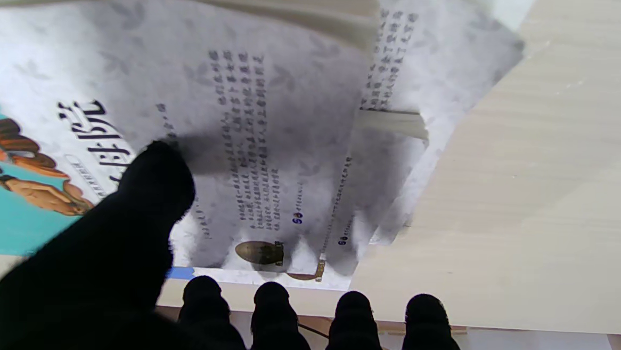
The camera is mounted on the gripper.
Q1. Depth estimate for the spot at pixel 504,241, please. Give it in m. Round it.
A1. 0.19 m

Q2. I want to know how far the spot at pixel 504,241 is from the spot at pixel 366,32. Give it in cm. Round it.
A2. 17 cm

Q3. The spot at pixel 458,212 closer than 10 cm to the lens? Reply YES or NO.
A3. NO

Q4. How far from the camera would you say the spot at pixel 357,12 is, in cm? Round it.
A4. 8 cm

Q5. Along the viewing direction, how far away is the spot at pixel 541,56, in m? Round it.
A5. 0.09 m

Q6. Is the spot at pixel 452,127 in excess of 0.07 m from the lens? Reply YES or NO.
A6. YES

